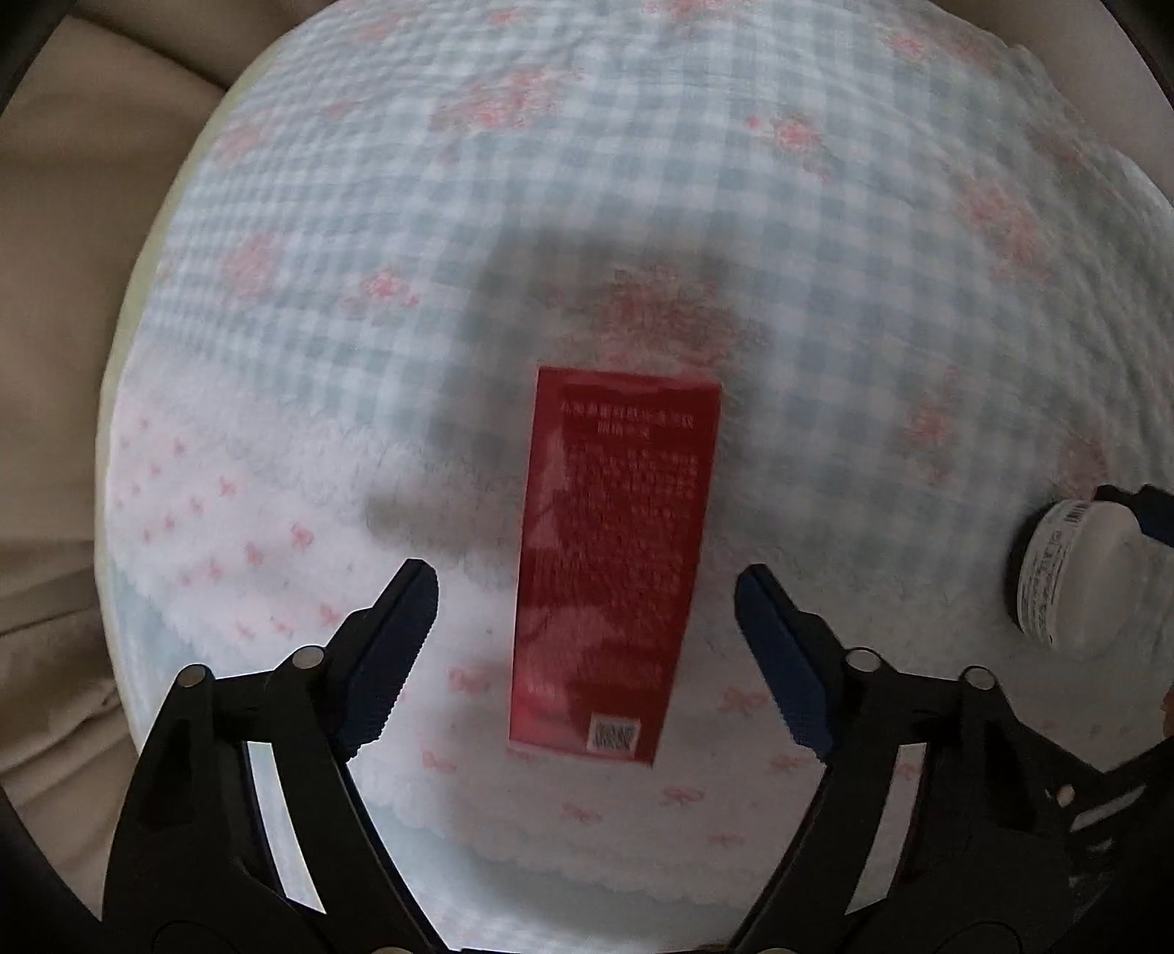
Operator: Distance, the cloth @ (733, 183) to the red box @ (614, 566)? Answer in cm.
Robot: 12.6
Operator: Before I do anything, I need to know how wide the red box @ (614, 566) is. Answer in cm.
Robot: 4.2
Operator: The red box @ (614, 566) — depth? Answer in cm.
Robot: 10.3
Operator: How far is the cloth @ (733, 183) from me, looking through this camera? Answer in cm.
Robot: 12.6
